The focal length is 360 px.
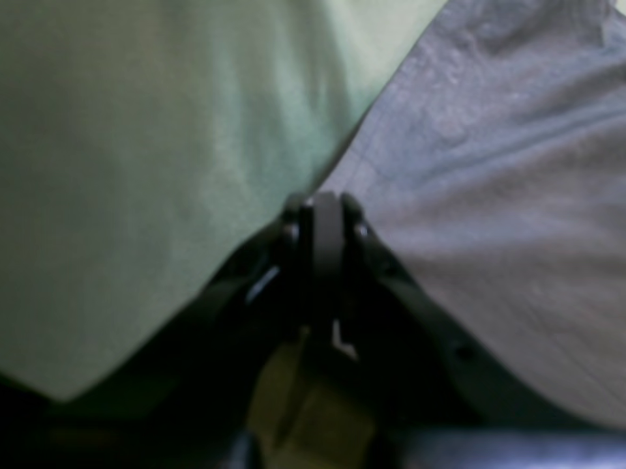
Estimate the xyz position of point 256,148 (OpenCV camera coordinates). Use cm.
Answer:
(-3.6, -5.5, 22.7)

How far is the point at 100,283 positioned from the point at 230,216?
7.8 cm

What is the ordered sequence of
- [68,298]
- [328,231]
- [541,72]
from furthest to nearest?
1. [541,72]
2. [68,298]
3. [328,231]

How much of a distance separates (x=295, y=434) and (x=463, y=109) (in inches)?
10.08

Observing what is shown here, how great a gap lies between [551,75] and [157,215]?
0.32 m

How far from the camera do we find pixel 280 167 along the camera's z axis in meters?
0.23

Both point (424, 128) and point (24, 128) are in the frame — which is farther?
point (424, 128)

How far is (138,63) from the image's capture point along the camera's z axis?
21.6 centimetres

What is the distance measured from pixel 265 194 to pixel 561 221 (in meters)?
0.24

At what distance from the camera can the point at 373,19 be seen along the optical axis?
274 mm

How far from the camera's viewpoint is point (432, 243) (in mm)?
250

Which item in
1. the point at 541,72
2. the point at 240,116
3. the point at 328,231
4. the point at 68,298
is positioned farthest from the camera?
the point at 541,72

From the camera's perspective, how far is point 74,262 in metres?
0.19

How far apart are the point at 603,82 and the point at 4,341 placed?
45.3 centimetres

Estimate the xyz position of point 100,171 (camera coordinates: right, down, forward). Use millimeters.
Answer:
(-119, -35, 198)

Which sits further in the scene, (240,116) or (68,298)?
(240,116)

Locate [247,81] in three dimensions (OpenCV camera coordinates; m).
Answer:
(-0.043, -0.101, 0.234)

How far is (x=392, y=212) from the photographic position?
9.67 inches

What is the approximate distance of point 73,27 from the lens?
0.21m

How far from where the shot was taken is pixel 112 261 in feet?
0.63

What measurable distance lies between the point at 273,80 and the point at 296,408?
0.668ft

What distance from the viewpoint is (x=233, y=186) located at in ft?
0.71
